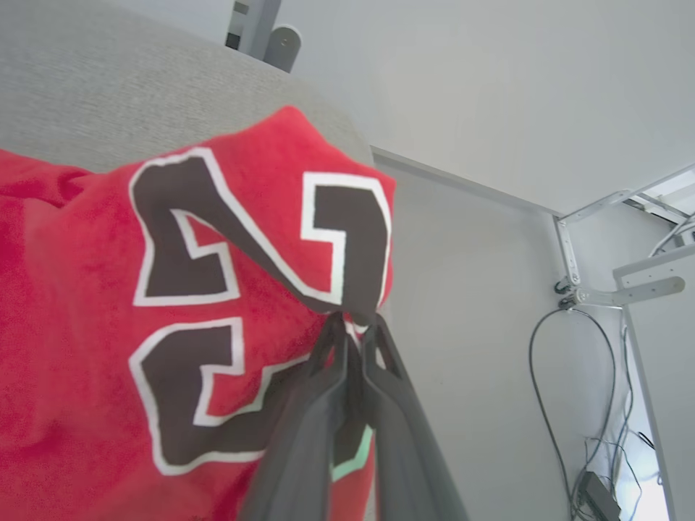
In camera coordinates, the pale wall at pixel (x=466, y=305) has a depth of 73.4cm.
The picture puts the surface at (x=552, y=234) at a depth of 94.7cm.
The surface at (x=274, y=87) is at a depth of 33.2cm.
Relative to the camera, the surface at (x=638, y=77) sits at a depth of 57.2cm.
